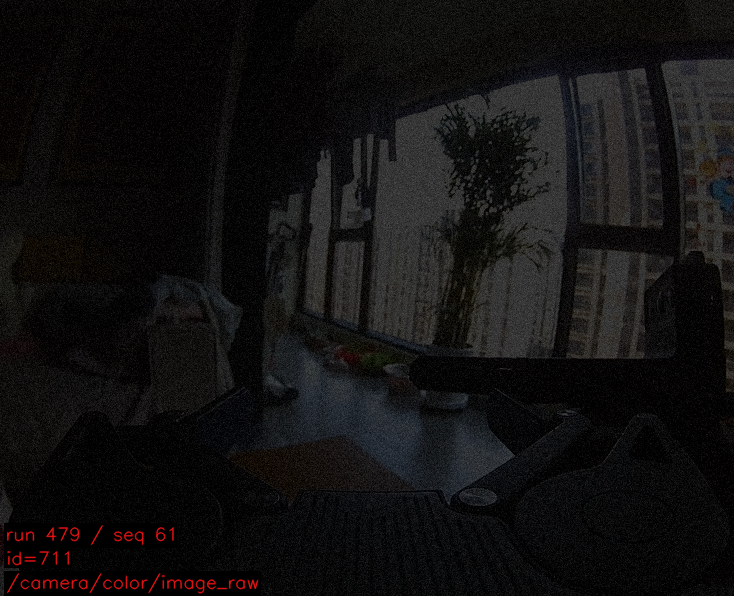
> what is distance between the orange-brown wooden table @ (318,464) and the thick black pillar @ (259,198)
~1.43 metres
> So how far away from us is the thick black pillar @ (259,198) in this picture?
~1.73 metres
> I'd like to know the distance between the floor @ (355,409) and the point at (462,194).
~1.49 metres
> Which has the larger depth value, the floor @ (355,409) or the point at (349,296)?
the point at (349,296)
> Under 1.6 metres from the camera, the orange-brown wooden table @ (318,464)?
yes
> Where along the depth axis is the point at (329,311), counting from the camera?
~4.17 metres
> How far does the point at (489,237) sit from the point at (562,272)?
~0.48 metres
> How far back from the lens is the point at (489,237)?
~2.09 metres
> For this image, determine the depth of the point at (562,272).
~1.87 metres
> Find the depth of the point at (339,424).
~1.98 metres
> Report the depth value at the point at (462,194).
~2.19 metres
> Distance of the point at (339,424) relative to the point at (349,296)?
~2.03 metres
